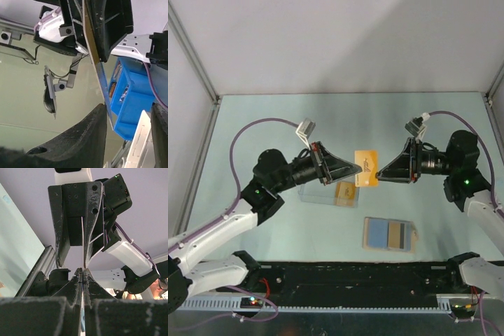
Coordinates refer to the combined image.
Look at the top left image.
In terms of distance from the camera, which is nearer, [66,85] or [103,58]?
[103,58]

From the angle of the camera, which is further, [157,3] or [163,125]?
[157,3]

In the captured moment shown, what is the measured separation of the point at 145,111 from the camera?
2.340ft

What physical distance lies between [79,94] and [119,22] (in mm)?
1208

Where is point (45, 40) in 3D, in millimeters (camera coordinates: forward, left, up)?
(559, 88, 103)

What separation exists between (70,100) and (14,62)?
0.403m

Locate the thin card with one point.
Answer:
(97, 60)

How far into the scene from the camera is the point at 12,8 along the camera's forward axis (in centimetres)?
85.9

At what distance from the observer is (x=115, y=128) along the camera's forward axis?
831 millimetres

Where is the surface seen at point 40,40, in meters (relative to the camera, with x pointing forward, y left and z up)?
(0.558, 0.100, 0.103)

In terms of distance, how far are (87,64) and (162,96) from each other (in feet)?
1.464

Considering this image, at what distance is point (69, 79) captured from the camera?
3.350 feet

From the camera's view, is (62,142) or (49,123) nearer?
(62,142)

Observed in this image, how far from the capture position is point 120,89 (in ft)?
2.970

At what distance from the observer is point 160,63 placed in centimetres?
51.8

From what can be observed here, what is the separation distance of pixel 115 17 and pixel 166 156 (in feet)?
0.556

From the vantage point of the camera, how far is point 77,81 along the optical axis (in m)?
1.286

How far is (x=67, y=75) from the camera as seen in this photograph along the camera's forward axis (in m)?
1.019
